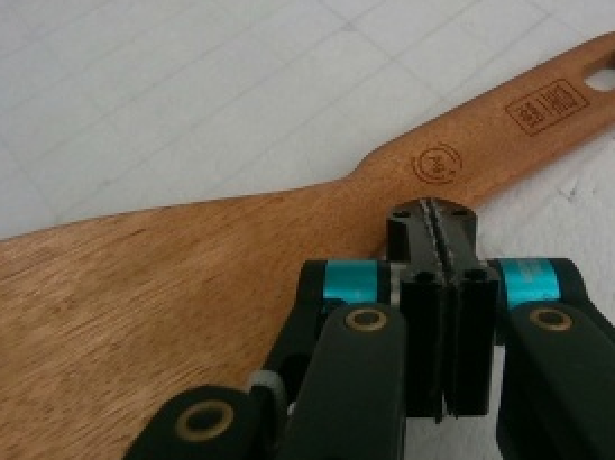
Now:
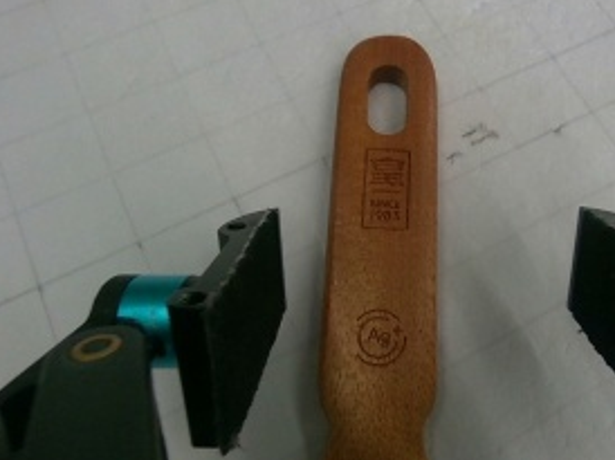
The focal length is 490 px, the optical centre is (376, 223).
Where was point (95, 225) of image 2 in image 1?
out of view
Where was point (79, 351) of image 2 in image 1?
on the gripper
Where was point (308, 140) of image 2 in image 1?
out of view
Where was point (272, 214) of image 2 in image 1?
on the gripper
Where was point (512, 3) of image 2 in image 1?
out of view
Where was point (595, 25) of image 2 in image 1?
out of view
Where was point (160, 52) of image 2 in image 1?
out of view
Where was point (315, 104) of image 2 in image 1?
out of view
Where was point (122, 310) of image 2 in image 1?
on the gripper
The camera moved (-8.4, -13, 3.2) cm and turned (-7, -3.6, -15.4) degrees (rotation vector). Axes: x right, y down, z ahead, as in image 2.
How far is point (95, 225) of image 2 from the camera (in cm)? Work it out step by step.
In image 1: out of view, so can't triangulate
Depth by eye ~ 11.7 cm
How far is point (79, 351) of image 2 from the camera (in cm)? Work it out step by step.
In image 1: it moves with the camera, so can't triangulate
Depth by eye ~ 6.2 cm
